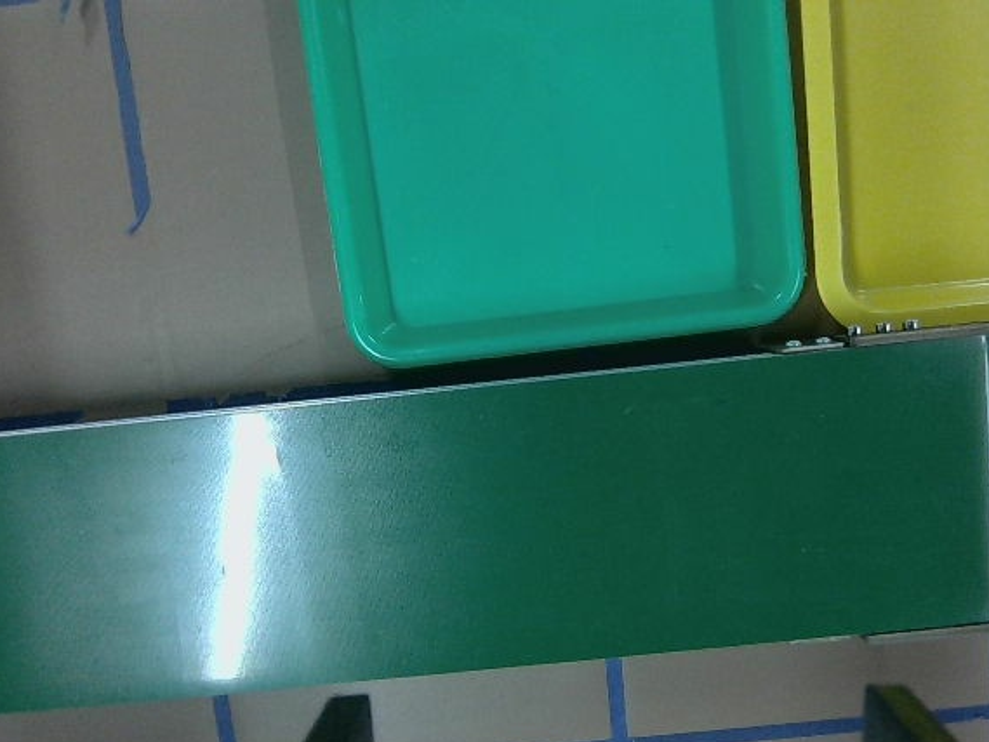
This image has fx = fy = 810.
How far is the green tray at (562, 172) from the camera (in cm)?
43.2
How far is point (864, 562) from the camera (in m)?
0.414
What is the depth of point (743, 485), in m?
0.410
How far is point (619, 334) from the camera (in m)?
0.444
